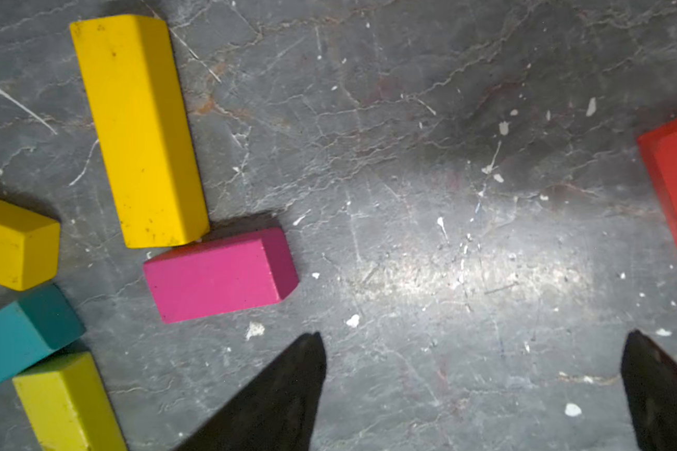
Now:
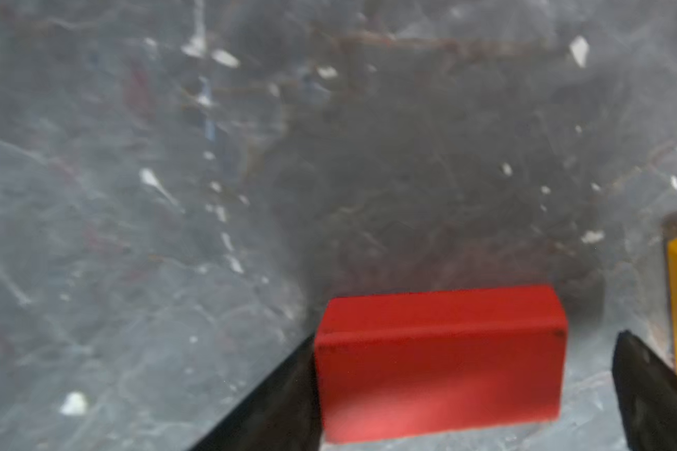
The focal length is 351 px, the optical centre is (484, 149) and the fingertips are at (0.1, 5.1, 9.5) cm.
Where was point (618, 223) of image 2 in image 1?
out of view
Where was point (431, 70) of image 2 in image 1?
[597, 212]
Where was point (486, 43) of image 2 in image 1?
[631, 207]
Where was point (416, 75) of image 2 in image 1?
[588, 212]
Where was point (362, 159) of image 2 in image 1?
[545, 245]
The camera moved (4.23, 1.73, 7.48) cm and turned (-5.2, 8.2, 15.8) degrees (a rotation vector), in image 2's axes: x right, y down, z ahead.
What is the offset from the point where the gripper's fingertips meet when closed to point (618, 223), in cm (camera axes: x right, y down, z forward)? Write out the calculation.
In image 1: out of view, so can't triangulate
Depth by eye ≈ 9.9 cm
Right of the camera ≈ 3.8 cm
Down from the camera ≈ 1.9 cm
Offset = (right, down, depth) − fingertips = (3.8, 1.9, 9.9) − (0.1, 5.1, 9.5) = (3.7, -3.2, 0.4) cm
If I closed now, would that point be between the fingertips? no
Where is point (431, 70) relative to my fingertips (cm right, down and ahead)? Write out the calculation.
In image 1: (597, 212)
Lens distortion: small
With the camera's turn undone = (597, 212) rotated by (5.2, -8.2, -15.8) degrees = (551, 153)
Parallax in x = 551 − 431 = 120 px
Pixels from centre = 551 − 484 = 67 px
Depth = (focal length × move right − pixels from centre × move ahead) ÷ parallax = (351 × 4.23 − 67 × 7.48) ÷ 120 = (1484.73 − 501.16) ÷ 120 = 983.57 ÷ 120 = 8.2 cm
Right of the camera = (x − centre x) × depth ÷ focal length = (431 − 484) × 8.2 ÷ 351 = -1.2 cm
Down from the camera = (y − centre y) × depth ÷ focal length = (70 − 149) × 8.2 ÷ 351 = -1.8 cm
Offset = (right, down, depth) − fingertips = (-1.2, -1.8, 8.2) − (0.1, 5.1, 9.5) = (-1.3, -6.9, -1.3) cm
If I closed now, would that point be between the fingertips? no
